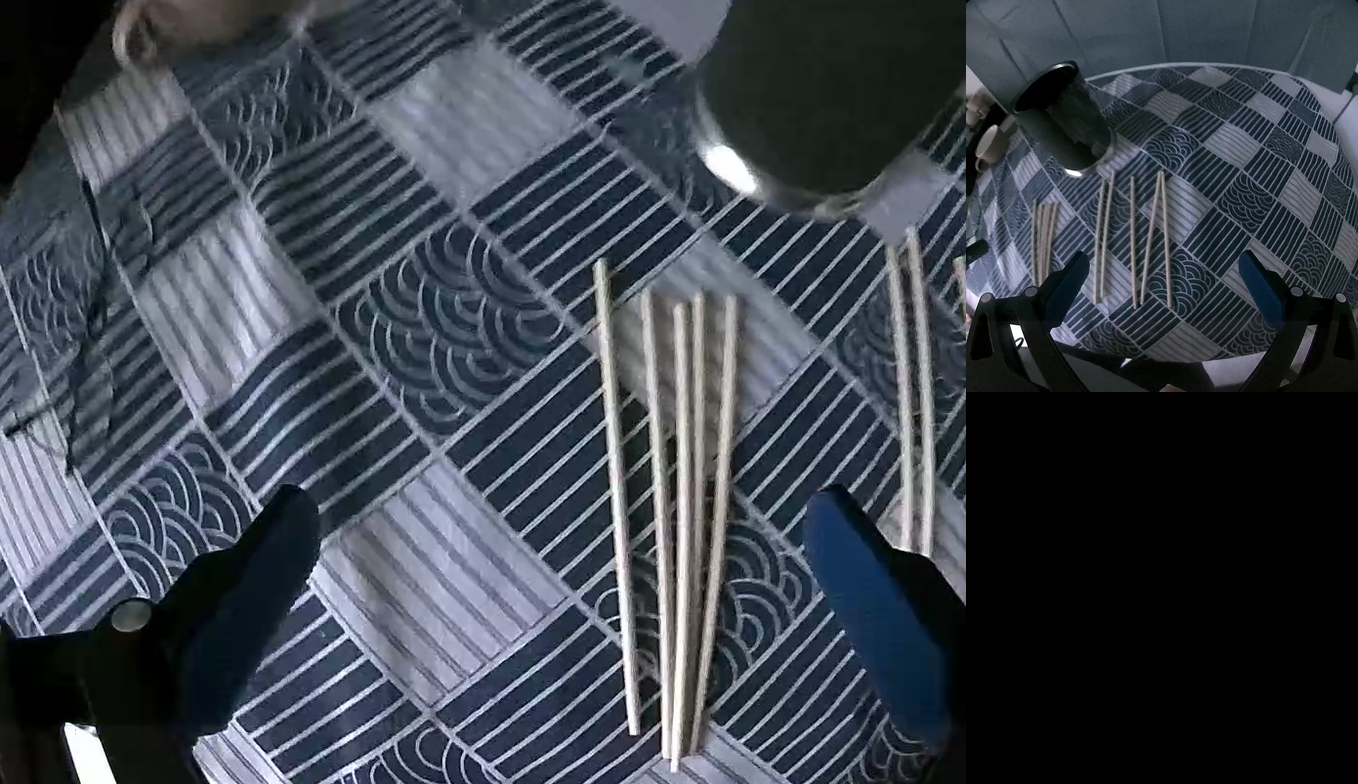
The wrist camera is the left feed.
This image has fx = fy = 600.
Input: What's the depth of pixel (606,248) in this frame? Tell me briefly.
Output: Its depth is about 0.248 meters.
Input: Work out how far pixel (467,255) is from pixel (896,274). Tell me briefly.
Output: 0.206 meters or so.
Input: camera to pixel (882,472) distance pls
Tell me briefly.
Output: Roughly 0.221 meters from the viewpoint.
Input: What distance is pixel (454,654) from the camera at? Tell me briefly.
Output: It's about 0.218 meters away.
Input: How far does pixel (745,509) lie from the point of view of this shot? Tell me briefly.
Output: Roughly 0.224 meters from the viewpoint.
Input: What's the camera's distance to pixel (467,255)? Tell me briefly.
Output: 0.250 meters or so.
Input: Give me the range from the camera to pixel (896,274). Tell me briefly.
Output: Maybe 0.235 meters.
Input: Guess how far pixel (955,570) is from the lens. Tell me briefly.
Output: 0.208 meters, roughly.
